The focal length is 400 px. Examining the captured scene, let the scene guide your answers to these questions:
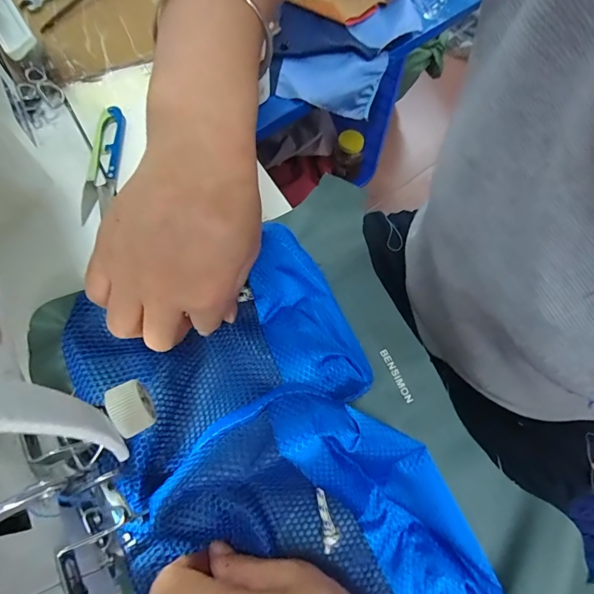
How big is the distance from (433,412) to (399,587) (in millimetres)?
102

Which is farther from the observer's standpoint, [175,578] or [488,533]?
[488,533]

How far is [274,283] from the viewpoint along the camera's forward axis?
28.2cm

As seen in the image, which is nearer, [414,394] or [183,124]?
[183,124]

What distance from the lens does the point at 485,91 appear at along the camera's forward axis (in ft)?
0.735

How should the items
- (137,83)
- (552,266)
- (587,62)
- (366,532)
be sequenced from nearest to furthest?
(587,62) < (552,266) < (366,532) < (137,83)

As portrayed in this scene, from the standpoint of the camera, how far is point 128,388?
0.158m

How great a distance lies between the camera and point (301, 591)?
0.597ft

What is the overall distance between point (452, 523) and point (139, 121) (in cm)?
40.9

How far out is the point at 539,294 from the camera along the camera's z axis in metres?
0.224

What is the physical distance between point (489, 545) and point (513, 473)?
0.763 ft

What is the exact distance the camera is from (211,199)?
0.195m

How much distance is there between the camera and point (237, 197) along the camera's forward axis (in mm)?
199

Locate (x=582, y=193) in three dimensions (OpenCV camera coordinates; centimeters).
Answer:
(14.5, -5.3, 19.6)

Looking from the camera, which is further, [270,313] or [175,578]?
[270,313]

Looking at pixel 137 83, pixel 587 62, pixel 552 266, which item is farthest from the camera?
pixel 137 83

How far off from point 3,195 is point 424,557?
0.369 m

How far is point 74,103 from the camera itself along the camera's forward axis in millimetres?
382

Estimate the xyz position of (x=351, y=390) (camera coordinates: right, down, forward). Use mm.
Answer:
(36, 62, 263)

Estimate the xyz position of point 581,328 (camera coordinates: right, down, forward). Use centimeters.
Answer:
(15.5, 1.7, 21.1)

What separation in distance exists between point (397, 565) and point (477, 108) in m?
0.272

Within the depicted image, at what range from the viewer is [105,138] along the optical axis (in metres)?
0.360

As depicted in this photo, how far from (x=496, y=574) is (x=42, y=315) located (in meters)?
0.328
